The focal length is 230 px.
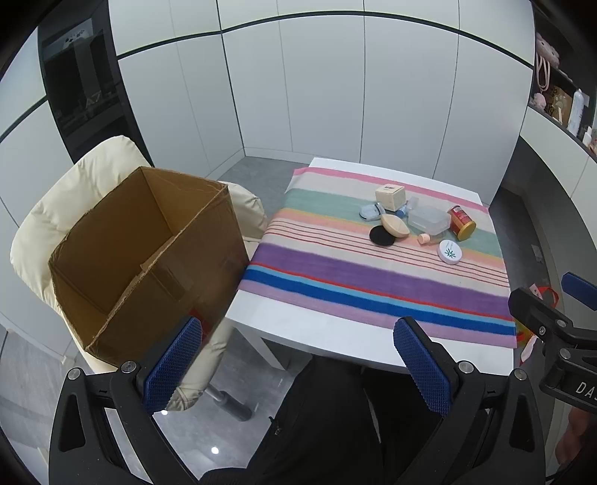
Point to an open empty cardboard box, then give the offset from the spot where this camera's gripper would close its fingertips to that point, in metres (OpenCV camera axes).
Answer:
(146, 253), offset (-0.373, -0.031, 0.348)

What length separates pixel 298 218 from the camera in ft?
1.63

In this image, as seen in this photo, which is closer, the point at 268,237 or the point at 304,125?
the point at 268,237

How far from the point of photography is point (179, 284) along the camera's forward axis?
0.28 meters

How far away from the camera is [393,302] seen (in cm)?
35.5

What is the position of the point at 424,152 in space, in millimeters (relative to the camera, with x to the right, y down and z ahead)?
(722, -562, 1062)

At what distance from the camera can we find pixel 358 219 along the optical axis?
1.580 ft

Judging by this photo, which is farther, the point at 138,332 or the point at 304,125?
the point at 304,125

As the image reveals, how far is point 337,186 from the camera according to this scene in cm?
56.5

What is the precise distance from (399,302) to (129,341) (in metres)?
0.41

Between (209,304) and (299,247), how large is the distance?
7.88 inches

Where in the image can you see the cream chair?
[75,179]

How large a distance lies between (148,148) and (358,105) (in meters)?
1.14

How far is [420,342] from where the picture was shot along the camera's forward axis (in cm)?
8.0

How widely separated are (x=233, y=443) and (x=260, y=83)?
1797 mm

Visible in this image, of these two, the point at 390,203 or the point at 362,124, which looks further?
the point at 362,124

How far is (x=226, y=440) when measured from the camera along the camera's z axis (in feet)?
1.78

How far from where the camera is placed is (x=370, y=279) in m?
0.39

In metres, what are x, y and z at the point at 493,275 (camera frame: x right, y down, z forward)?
(0.424, 0.050, 0.359)
